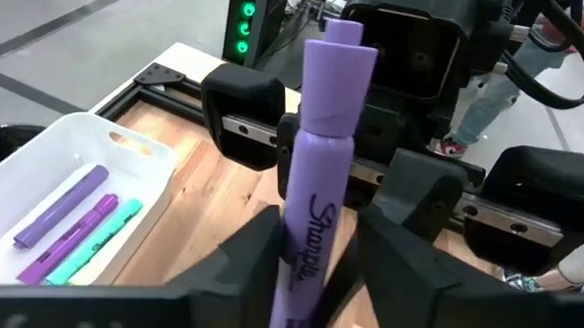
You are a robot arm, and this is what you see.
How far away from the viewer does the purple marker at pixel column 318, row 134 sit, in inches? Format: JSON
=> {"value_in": 3.3}
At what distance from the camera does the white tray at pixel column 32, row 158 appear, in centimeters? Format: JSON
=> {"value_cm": 33.6}
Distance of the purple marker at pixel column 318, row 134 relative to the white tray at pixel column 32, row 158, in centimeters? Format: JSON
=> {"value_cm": 37.4}
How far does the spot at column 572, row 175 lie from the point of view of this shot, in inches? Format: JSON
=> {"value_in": 4.5}
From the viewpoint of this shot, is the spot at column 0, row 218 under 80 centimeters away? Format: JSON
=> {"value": true}
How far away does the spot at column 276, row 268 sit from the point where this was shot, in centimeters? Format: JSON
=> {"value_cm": 9.2}
